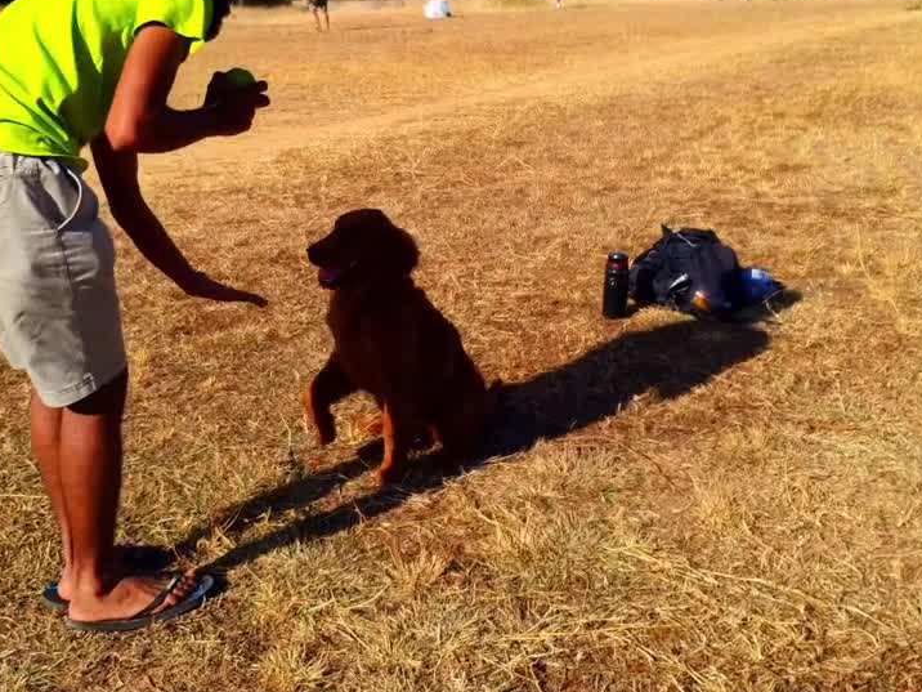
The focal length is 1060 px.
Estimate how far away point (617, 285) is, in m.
4.87
